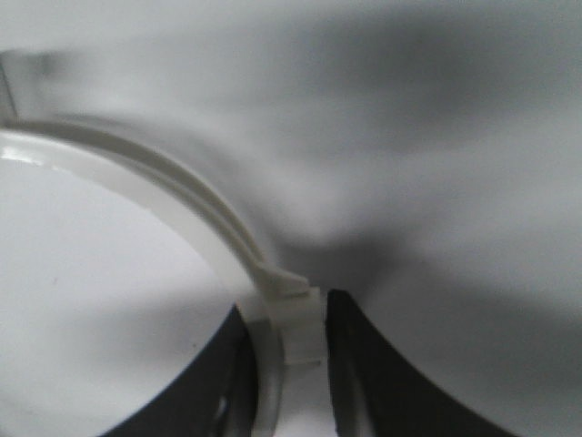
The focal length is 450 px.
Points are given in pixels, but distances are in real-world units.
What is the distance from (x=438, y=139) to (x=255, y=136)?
4.8cm

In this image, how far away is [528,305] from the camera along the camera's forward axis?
12.5 cm

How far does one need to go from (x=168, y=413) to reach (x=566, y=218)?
109 mm

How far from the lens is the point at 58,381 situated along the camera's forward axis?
0.460 feet

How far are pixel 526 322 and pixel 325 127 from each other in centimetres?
7.9

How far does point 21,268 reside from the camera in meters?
0.13

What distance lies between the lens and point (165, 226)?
12.4 cm

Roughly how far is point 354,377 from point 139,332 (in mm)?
79

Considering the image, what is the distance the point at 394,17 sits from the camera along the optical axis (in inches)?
4.40

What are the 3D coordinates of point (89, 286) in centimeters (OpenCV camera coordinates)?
(-5.7, 2.3, 13.0)

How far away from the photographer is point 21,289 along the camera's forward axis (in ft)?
0.43

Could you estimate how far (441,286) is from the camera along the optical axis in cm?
12.6

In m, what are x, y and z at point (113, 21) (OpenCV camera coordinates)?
(-0.045, -0.048, 0.116)

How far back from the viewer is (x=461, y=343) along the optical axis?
5.09 inches

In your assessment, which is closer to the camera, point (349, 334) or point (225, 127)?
point (349, 334)

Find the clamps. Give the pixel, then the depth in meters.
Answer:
[183,195], 0.110 meters

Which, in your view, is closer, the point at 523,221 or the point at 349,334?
the point at 349,334
